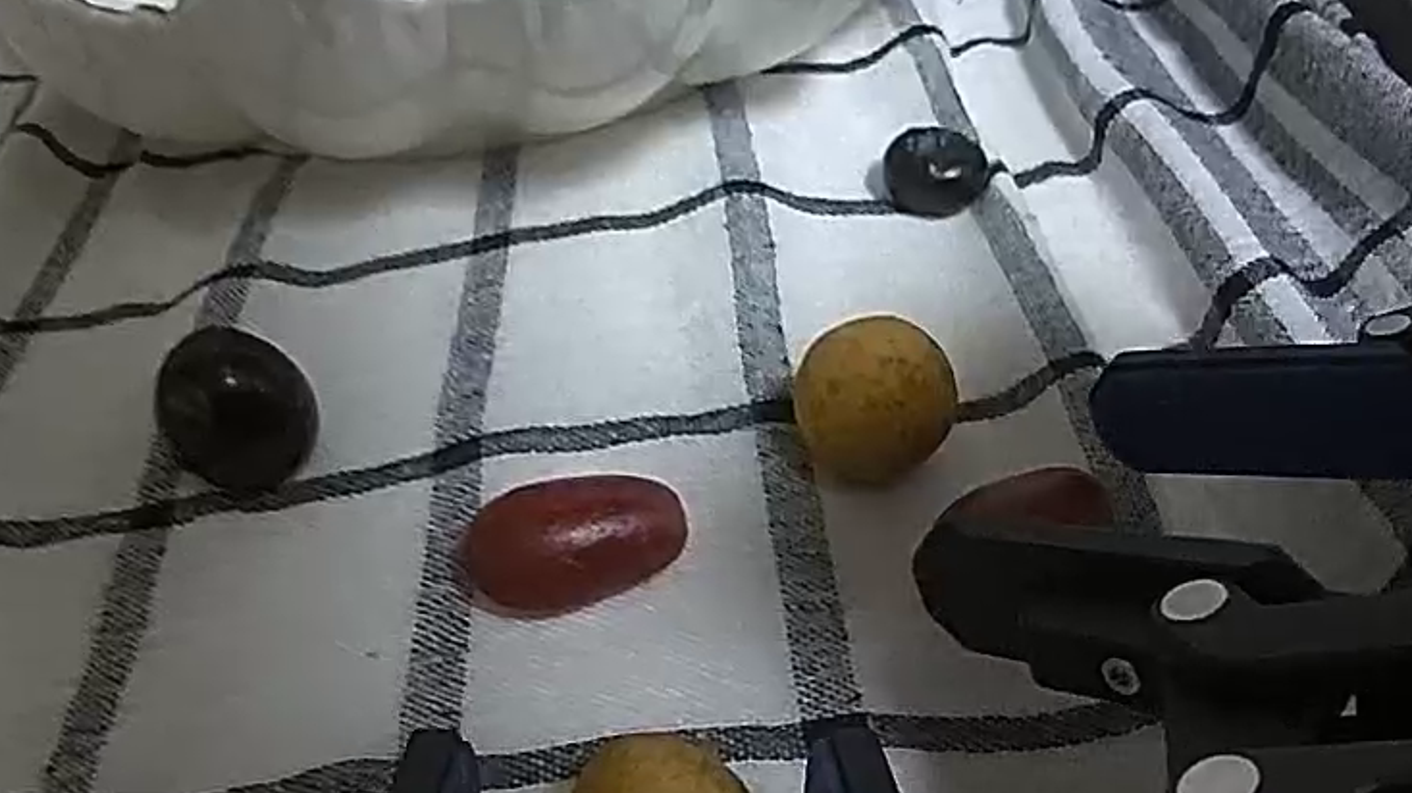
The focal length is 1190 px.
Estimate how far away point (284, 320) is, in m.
0.223
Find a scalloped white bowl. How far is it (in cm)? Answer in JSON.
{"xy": [476, 16], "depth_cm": 19.5}
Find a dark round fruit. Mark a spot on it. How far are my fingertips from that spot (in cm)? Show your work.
Where the fingertips would meet: at (637, 767), depth ≈ 13.1 cm
Dark round fruit: at (241, 414), depth ≈ 18.4 cm
Ahead = object depth - fingertip depth = 18.4 - 13.1 = 5.3 cm
Right of the fingertips ≈ -6.4 cm
Down from the fingertips ≈ -4.2 cm
Straight-line distance = √(ahead² + right² + down²) = √(5.3² + (-6.4)² + (-4.2)²) = 9.3 cm
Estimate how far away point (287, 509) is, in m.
0.190
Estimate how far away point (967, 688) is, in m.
0.161
